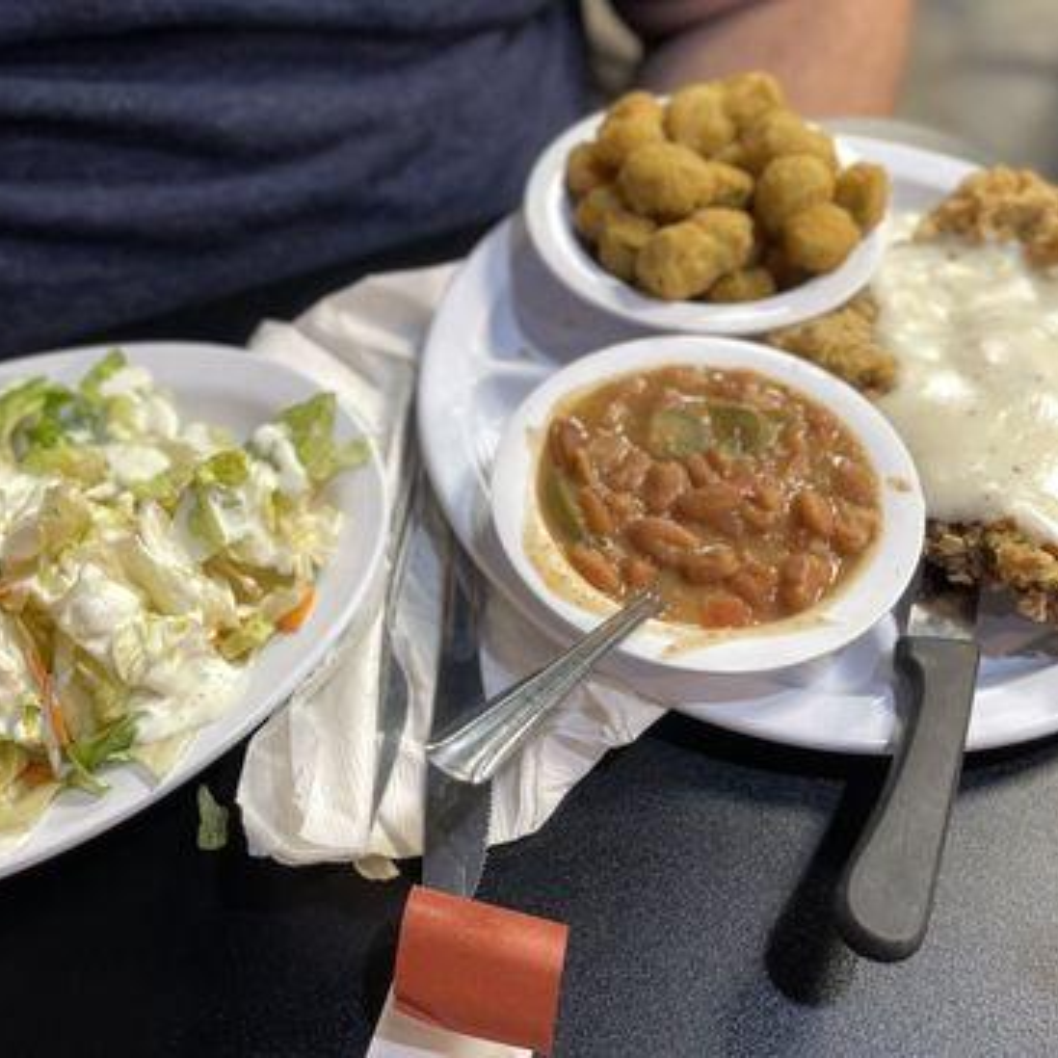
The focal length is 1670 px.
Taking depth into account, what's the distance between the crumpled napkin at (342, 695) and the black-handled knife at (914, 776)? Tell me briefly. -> Somewhere around 158 mm.
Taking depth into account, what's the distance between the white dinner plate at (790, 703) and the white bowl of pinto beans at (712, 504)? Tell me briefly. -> Somewhere around 62 mm.
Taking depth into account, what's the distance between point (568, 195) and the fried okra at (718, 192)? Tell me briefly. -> Somewhere around 57 mm.
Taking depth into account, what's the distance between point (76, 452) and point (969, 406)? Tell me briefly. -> Somewhere around 274 mm.
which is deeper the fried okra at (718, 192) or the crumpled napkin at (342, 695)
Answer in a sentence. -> That's the fried okra.
